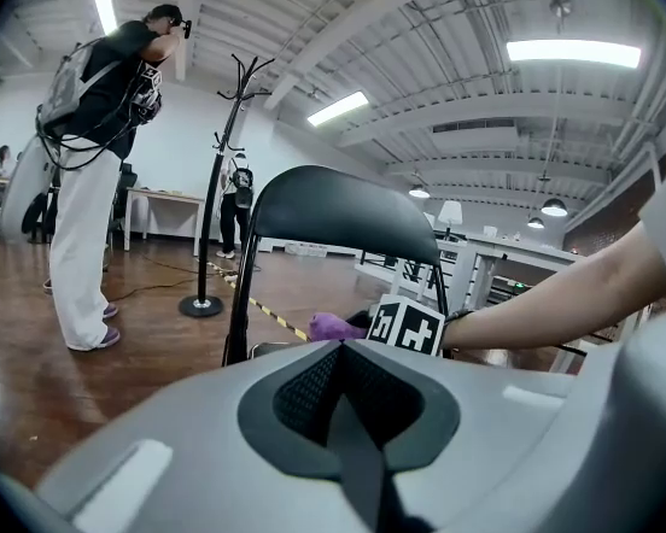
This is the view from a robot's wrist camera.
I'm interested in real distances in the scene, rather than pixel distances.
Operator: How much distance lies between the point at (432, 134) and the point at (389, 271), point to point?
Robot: 254 cm
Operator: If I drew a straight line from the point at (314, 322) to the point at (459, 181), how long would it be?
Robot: 554 cm
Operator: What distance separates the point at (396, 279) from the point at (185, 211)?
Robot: 321 cm
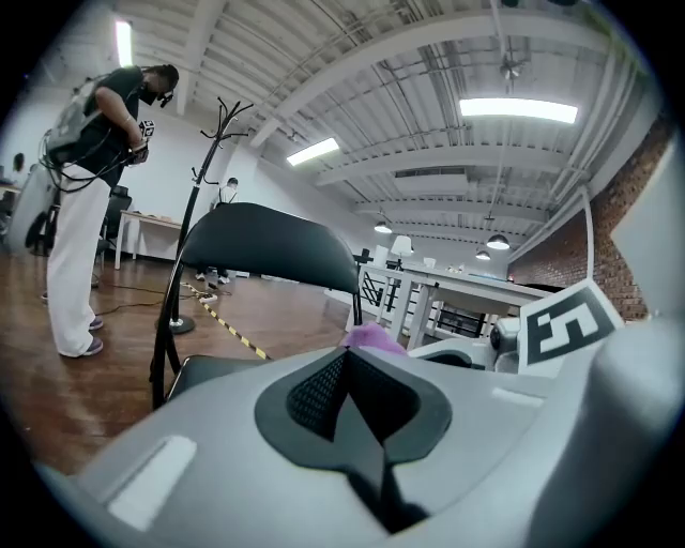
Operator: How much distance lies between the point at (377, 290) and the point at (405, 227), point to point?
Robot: 269 cm
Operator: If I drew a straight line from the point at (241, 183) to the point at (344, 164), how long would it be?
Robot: 221 cm
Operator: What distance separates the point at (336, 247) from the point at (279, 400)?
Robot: 42 cm
